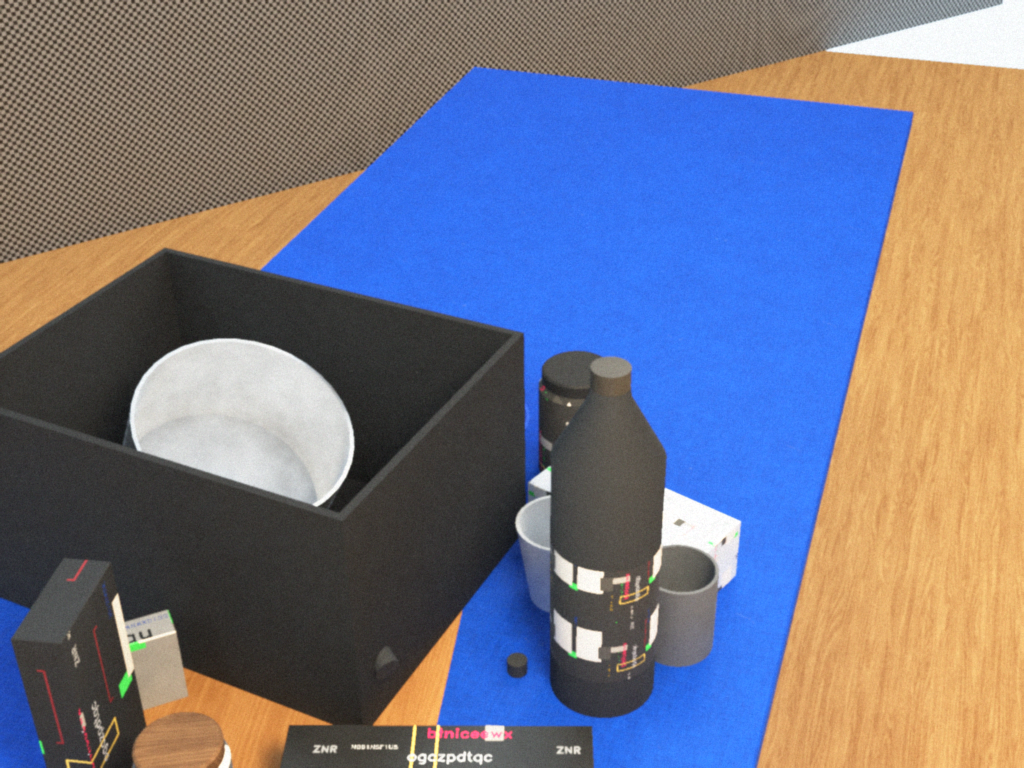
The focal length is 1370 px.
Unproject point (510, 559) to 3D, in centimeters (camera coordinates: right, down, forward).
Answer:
(-0.1, 16.6, 129.6)

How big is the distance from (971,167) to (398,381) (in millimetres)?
3542

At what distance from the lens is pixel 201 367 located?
50.80 inches

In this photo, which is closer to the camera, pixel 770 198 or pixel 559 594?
pixel 559 594

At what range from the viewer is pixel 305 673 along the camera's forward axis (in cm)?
110.1

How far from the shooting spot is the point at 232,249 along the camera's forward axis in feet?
13.02

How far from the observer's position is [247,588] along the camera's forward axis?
42.56 inches

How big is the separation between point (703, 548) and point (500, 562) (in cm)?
20.1

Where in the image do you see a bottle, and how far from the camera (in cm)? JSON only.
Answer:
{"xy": [605, 549], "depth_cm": 102.9}

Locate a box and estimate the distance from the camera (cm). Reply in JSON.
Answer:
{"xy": [80, 670], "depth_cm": 97.7}

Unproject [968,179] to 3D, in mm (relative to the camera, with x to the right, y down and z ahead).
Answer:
(1440, -645, 4318)

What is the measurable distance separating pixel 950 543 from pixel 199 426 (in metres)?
1.91

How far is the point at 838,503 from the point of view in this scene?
2.91 meters

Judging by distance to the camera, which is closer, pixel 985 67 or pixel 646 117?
pixel 646 117

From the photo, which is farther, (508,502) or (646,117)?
(646,117)

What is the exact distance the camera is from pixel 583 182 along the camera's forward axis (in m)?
2.03

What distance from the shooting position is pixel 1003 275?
12.373ft

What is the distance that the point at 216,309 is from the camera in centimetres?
136.9

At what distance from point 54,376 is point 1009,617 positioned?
6.465 feet
